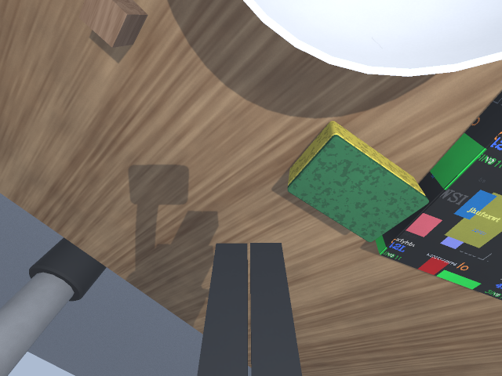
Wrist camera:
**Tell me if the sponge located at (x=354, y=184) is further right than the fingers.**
yes

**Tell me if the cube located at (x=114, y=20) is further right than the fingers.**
no

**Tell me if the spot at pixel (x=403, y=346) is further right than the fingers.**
yes

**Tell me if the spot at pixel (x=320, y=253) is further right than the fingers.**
yes

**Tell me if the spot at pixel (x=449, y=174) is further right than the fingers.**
yes

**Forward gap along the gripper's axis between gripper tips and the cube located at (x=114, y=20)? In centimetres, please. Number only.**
12.7

